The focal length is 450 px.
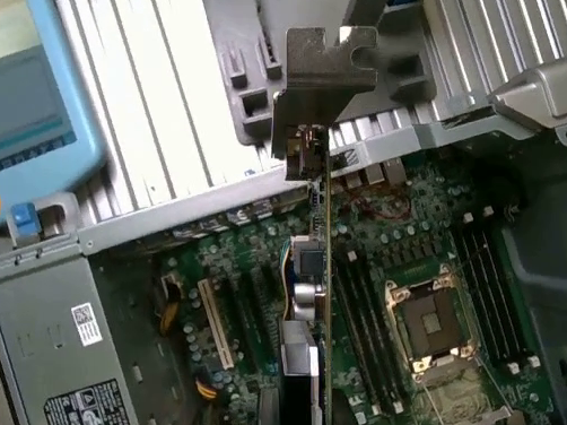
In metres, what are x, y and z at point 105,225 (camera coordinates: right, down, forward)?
(-0.111, 0.008, 0.273)

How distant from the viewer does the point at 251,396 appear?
41.7 cm

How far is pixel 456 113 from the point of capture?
0.302 meters

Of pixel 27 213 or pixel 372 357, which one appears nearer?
pixel 27 213

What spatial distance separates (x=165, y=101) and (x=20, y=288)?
251mm

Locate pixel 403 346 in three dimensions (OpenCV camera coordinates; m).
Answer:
(0.115, 0.128, 0.421)

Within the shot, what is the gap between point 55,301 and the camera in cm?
27.4

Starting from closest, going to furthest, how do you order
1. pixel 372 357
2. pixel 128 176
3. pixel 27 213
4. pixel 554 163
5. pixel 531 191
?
pixel 27 213 < pixel 554 163 < pixel 531 191 < pixel 372 357 < pixel 128 176

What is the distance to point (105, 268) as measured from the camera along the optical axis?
300mm

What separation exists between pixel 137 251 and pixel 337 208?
0.197m

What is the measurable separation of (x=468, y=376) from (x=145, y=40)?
466 mm

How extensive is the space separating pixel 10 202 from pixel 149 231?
20.9 centimetres

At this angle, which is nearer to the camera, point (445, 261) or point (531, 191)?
point (531, 191)

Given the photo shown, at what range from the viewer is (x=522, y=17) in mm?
471

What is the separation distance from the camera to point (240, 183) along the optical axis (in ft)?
0.912

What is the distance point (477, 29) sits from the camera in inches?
18.50

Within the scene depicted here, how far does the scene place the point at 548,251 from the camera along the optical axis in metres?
0.370
